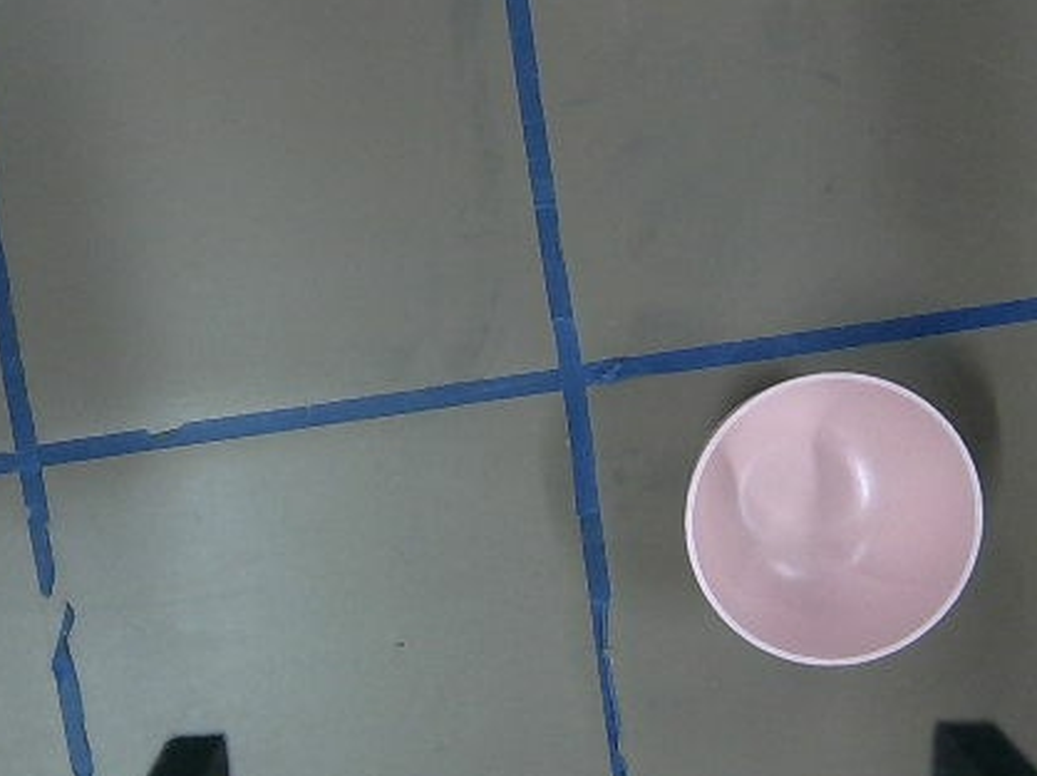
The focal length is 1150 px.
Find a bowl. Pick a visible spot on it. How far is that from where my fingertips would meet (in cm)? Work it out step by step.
Where the fingertips would meet: pixel (574, 755), depth ≈ 16.0 cm
Bowl: pixel (832, 519), depth ≈ 51.3 cm
Ahead = object depth − fingertip depth = 51.3 − 16.0 = 35.3 cm
Right of the fingertips ≈ 14.1 cm
Down from the fingertips ≈ 2.2 cm
Straight-line distance = √(ahead² + right² + down²) = √(35.3² + 14.1² + 2.2²) = 38.1 cm
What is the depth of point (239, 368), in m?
0.51
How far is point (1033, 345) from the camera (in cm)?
50.8
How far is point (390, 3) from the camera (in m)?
0.49
